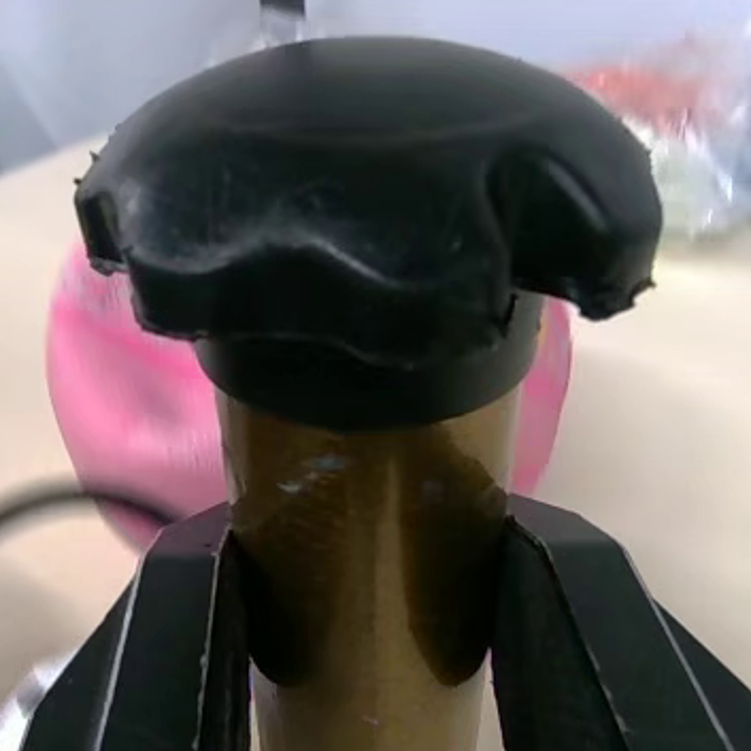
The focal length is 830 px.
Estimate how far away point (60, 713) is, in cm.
6.3
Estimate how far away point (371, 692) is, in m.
0.09
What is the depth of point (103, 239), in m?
0.06
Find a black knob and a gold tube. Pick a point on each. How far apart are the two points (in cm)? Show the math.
Black knob: pixel (349, 213), depth: about 5.8 cm
Gold tube: pixel (369, 532), depth: about 7.5 cm
Gap in the image plane: about 2.4 cm
Depth gap = 7.5 - 5.8 = 1.7 cm
Distance = sqrt(gap in the image plane^2 + depth gap^2) = sqrt(2.4^2 + 1.7^2) = 2.9 cm
